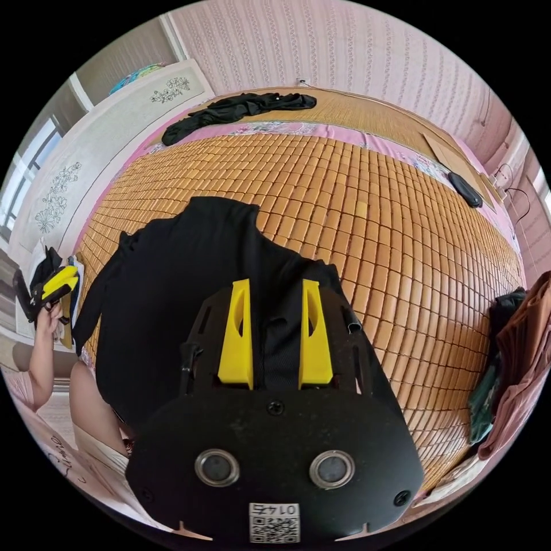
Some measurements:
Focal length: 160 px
Q1. how far the surface at (160,340) from the surface at (410,286)
Give it in mm. Just the number.
A1. 392

Q2. Find the distance between the surface at (350,252) and the camera. Give it in mm. Just the number.
A2. 219

Q3. What's the camera depth reading for the surface at (160,340)? Give it in mm. Just the number.
A3. 205

Q4. What's the depth of the surface at (410,286) in this frame? Give it in mm. Just the number.
A4. 190

Q5. Q: distance between the surface at (388,353) and the surface at (206,192)? Give it in mm. Just the number.
A5. 439

